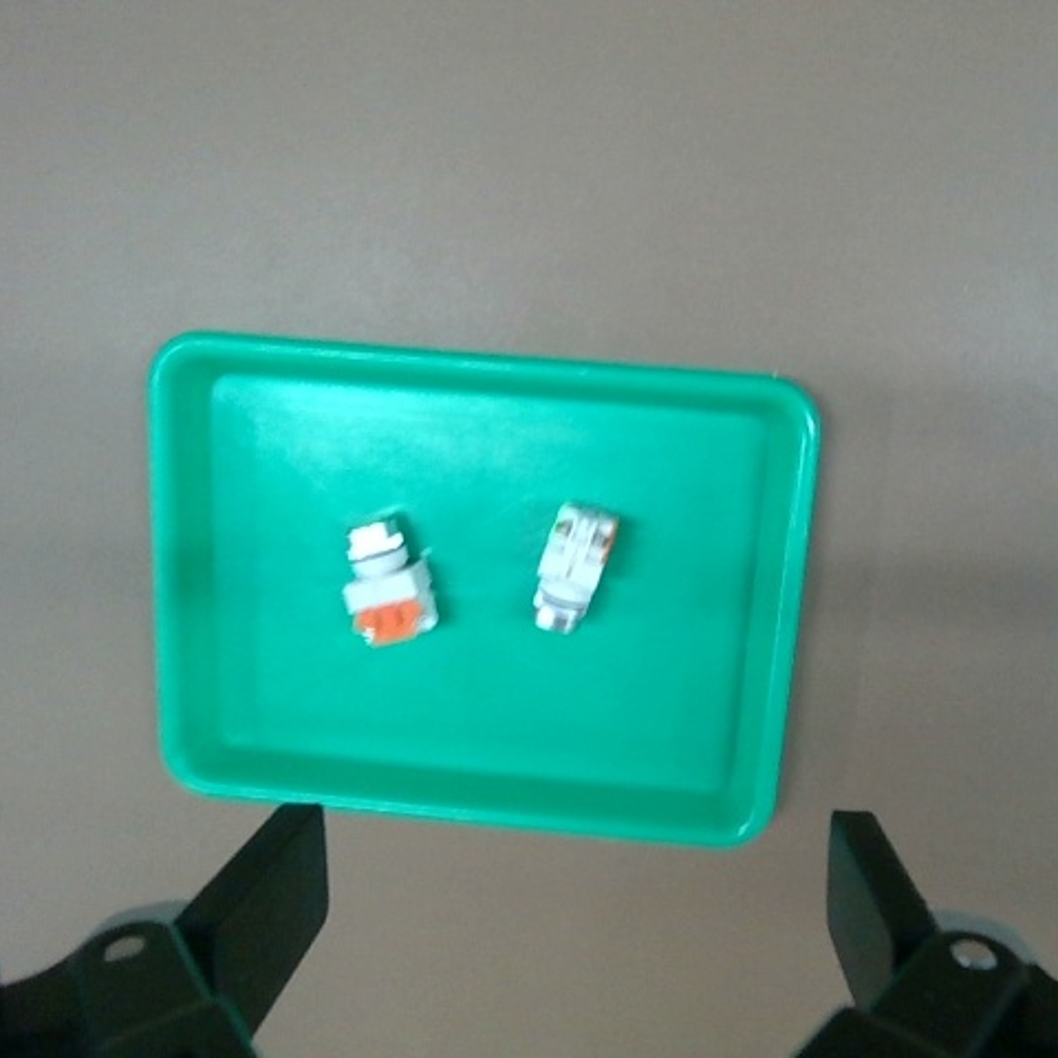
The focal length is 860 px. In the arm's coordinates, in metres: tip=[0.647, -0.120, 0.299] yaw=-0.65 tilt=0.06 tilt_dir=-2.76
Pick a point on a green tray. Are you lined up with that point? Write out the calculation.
Green tray: pixel (633, 726)
Spot straight below the gripper: (632, 574)
Error right in the image ~ -0.001 m
Error up in the image ~ -0.088 m
Image right, in the arm's axes = (cos(yaw), sin(yaw)) = (cos(-0.65), sin(-0.65)) = (0.796, -0.605)
Image up, in the arm's axes = (-sin(yaw), cos(yaw)) = (0.605, 0.796)
Move = error right * image right + error up * image up = -0.001 * (0.796, -0.605) + (-0.088) * (0.605, 0.796) = (-0.054, -0.069) m
Target = tip + move = (0.647, -0.120) + (-0.054, -0.069) = (0.593, -0.189) m
Distance to move = sqrt((-0.054)**2 + (-0.069)**2) = 0.088 m
Lined up (within 0.02 m)? 0.088 >= 0.02, so no
